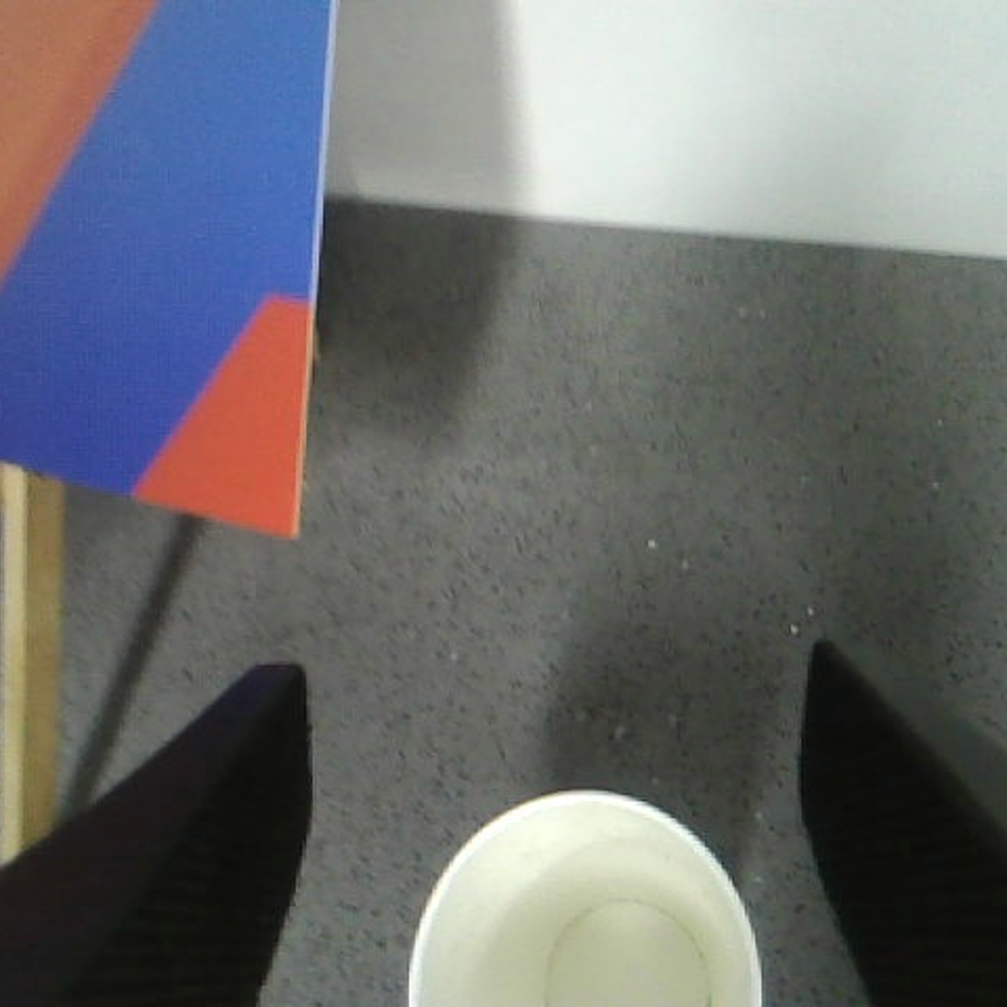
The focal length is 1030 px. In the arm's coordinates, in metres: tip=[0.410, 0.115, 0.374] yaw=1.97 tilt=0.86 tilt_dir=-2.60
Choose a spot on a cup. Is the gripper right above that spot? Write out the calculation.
Cup: at (588, 924)
Spot straight below the gripper: (664, 878)
Gap right in the picture ≈ -0.032 m
Gap up in the picture ≈ -0.011 m
Picture right, in the arm's axes = (cos(yaw), sin(yaw)) = (cos(1.97), sin(1.97)) = (-0.389, 0.921)
Picture up, in the arm's axes = (-sin(yaw), cos(yaw)) = (-0.921, -0.389)
Move = gap right × picture right + gap up × picture up = -0.032 × (-0.389, 0.921) + (-0.011) × (-0.921, -0.389) = (0.023, -0.025) m
Target = tip + move = (0.410, 0.115) + (0.023, -0.025) = (0.433, 0.090) m
Distance to move = √(0.023² + (-0.025)²) = 0.034 m
Lined up (within 0.02 m)? 0.034 ≥ 0.02, so no
